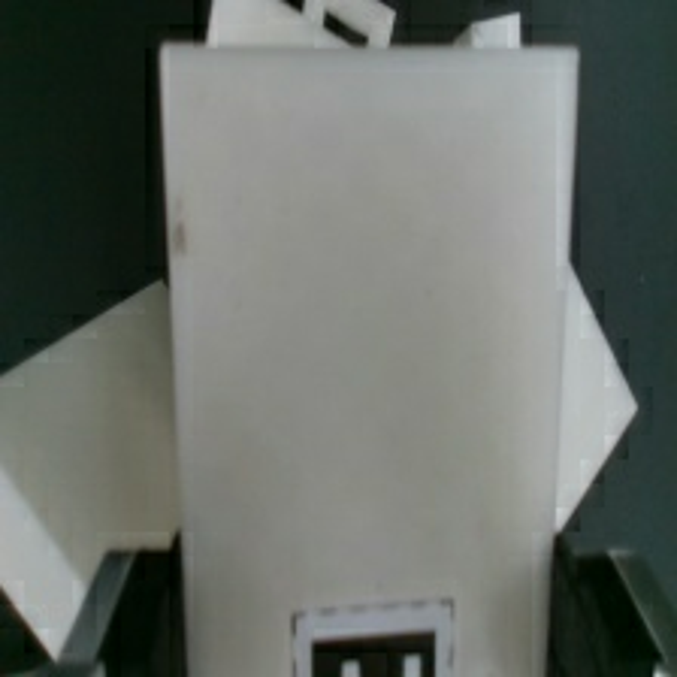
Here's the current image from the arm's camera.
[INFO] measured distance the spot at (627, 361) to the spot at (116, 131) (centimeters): 26
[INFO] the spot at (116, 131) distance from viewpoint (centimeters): 23
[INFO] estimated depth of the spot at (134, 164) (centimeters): 23
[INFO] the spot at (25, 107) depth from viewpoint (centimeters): 23
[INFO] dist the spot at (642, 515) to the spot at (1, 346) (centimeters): 34
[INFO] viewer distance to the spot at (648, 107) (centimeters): 24
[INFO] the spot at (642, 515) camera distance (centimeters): 26
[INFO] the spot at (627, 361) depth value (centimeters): 25
